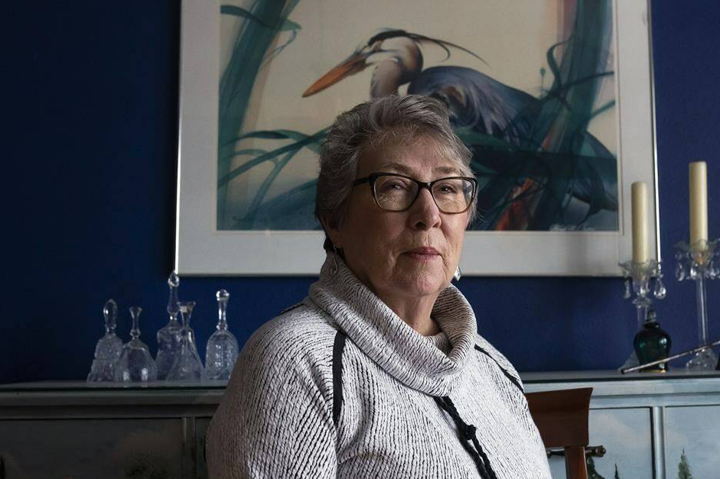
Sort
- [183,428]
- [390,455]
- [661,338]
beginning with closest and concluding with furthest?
[390,455] → [183,428] → [661,338]

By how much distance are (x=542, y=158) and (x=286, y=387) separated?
168 centimetres

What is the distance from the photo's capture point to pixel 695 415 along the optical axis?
6.82 ft

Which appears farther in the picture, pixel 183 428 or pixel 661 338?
pixel 661 338

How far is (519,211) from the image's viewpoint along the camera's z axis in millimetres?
2626

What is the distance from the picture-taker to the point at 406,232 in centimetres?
140

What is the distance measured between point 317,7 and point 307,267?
2.74 ft

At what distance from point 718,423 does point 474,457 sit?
1.08m

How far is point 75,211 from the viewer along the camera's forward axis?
2.61 meters

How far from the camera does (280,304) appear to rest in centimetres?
259

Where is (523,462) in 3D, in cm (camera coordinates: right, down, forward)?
(28, 38, 141)

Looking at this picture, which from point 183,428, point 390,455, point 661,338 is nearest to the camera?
point 390,455

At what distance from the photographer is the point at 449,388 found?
136cm

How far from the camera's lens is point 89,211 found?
261cm

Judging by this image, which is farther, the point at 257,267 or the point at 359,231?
the point at 257,267

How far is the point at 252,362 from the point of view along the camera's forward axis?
4.02 feet

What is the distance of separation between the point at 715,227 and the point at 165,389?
1796 millimetres

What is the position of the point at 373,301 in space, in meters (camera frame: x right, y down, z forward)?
(0.02, 0.10, 1.37)

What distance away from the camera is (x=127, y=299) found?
2.58m

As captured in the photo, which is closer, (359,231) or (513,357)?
(359,231)

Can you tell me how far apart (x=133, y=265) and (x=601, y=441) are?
147cm

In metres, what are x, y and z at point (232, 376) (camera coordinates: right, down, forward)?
(-0.19, 0.21, 1.27)

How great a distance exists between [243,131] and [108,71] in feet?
1.54
